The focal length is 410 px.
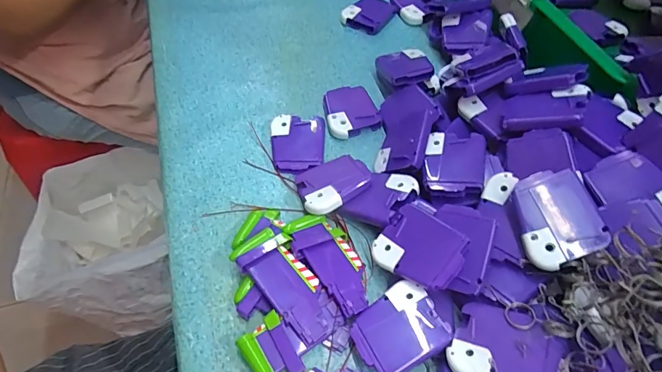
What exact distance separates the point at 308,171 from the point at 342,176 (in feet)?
0.11

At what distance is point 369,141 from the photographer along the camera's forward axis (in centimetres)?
39.6

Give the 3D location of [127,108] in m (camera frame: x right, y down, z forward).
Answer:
(-0.335, -0.127, 0.672)

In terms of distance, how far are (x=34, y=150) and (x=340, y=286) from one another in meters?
0.77

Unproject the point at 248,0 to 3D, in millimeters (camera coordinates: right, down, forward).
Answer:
(-104, -235, 517)

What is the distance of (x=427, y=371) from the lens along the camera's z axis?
0.28 m

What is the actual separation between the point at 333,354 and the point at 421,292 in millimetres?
76

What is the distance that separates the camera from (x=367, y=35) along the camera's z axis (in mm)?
482

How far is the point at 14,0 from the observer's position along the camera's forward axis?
47.6 centimetres

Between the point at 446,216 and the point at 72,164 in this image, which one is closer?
the point at 446,216

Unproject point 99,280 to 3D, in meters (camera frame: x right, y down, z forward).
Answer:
(-0.372, 0.152, 0.655)

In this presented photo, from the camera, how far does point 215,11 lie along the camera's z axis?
509mm

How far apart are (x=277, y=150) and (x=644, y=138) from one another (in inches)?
11.36

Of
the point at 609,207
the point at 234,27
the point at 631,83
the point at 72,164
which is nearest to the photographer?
the point at 609,207

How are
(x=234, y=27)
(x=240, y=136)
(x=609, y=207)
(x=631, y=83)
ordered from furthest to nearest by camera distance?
(x=234, y=27) → (x=240, y=136) → (x=631, y=83) → (x=609, y=207)

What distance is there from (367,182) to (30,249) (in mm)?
657

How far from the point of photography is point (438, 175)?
1.072 feet

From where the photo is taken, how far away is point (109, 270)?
658 mm

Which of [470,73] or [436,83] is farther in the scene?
[436,83]

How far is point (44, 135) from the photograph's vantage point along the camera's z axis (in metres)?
0.74

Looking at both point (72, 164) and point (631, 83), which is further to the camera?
point (72, 164)

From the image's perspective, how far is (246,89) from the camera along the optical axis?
0.44m

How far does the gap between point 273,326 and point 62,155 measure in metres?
0.73
